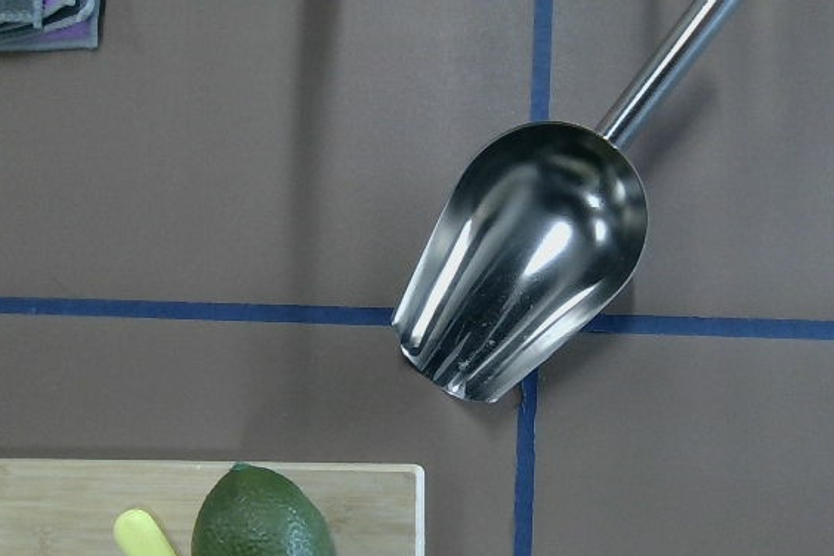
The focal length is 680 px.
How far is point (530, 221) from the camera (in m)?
0.349
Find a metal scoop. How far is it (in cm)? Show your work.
Pixel: (537, 240)
Endpoints: (494, 142), (646, 226)
Size in pixels = √((646 - 494)² + (226 - 142)²) = 174 px
Physical size ≈ 8.5 cm
Distance = focal length · physical size / size in pixels = 680 · 8.5 / 174 = 33.2 cm
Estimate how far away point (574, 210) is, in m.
0.345
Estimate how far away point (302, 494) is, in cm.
33.5
